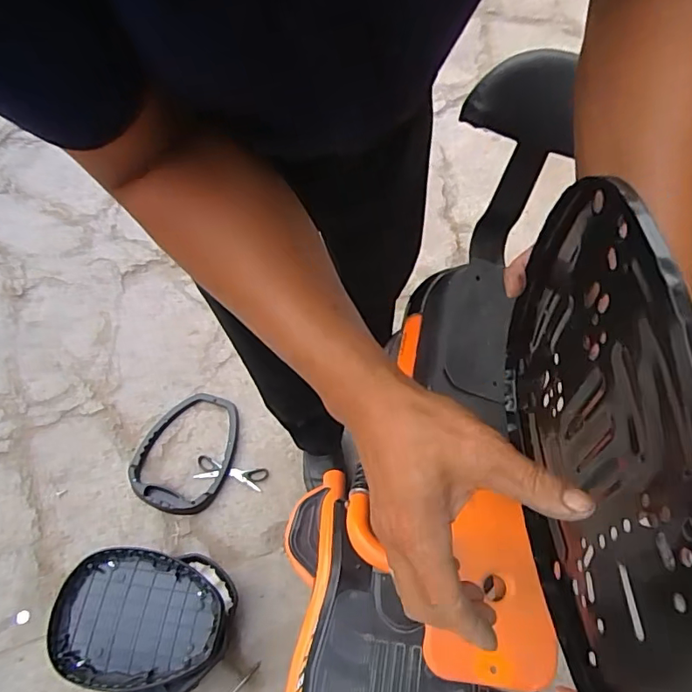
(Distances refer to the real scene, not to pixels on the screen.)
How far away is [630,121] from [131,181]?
0.306 metres

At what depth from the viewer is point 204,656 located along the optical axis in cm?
86.5

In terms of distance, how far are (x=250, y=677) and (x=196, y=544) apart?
29.5cm

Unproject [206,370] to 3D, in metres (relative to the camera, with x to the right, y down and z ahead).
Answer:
(-0.353, 0.077, 1.306)

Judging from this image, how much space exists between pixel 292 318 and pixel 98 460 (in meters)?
1.068

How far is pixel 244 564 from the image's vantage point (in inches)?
41.57

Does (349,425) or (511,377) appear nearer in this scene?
(349,425)

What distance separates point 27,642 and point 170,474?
0.430 metres

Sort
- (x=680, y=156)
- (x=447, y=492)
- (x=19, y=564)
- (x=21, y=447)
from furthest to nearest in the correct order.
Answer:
1. (x=21, y=447)
2. (x=19, y=564)
3. (x=680, y=156)
4. (x=447, y=492)

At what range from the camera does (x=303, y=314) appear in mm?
314

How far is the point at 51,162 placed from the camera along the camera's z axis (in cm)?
164.3

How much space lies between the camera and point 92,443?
1211 mm

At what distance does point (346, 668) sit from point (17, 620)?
0.752 meters

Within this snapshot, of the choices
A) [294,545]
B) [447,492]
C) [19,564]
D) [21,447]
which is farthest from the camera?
[21,447]

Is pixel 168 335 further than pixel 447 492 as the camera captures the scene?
Yes

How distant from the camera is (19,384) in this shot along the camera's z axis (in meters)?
1.275

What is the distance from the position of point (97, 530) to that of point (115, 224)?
0.861 m

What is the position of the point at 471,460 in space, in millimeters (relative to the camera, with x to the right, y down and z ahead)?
(68, 64, 267)

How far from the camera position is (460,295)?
675 millimetres

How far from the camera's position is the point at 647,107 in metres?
0.315

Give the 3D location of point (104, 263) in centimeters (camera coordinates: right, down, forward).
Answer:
(-66.4, -20.9, 146.5)

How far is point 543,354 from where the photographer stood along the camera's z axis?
1.233 ft

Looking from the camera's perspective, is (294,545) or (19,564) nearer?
(294,545)
